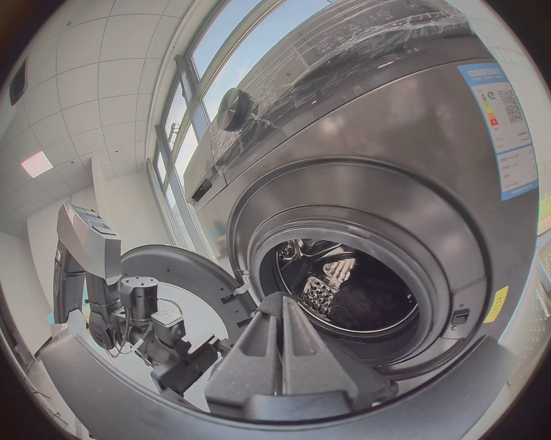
What depth does the camera see pixel (376, 340) at?
A) 391 mm
B) 62 mm
C) 114 mm
D) 211 mm
-> D
Judge whether the garment at (362, 301) lies more than 610 mm away from the camera.
A) No
B) Yes
-> A
The drum at (345, 293) to the garment at (362, 301), how far?
A) 89 mm
B) 55 mm
C) 34 mm
-> B
Let me check the distance from pixel (376, 340) to pixel (147, 206).
A) 1704 mm
B) 2603 mm
C) 3978 mm
D) 1115 mm
-> C
